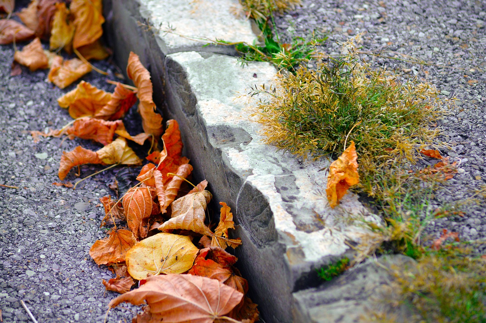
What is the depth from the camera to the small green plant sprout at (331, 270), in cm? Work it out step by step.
Edge pixels: (318, 276), (349, 260)
True size across the line of sight: about 3.6 cm
Apparent size = sqrt((349 - 318)^2 + (276 - 260)^2) = 35 px
Focal length: about 1150 px
Depth = focal length * true size / apparent size = 1150 * 3.6 / 35 = 118.3 cm
